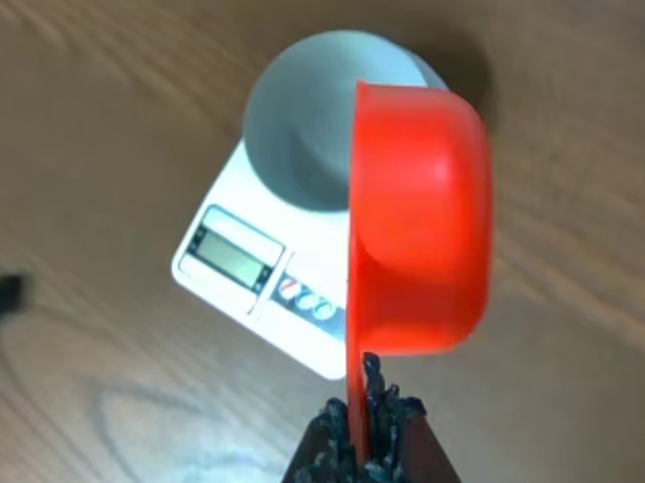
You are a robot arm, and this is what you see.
Straight-line distance, pixel x=324, y=99 to pixel x=66, y=312 (metres)?
~0.260m.

the depth at pixel x=66, y=312 (metres)?
~0.523m.

distance from pixel x=394, y=244 to pixel x=498, y=471 (metres)?
~0.374m.

how far is pixel x=629, y=330 from pixel x=261, y=369 in real life
Give it in metres.
~0.250m.

So which is further, pixel x=261, y=369 or pixel x=394, y=244?
Pixel x=261, y=369.

What distance is pixel x=324, y=99 from the camera at (metres)?
~0.455m.

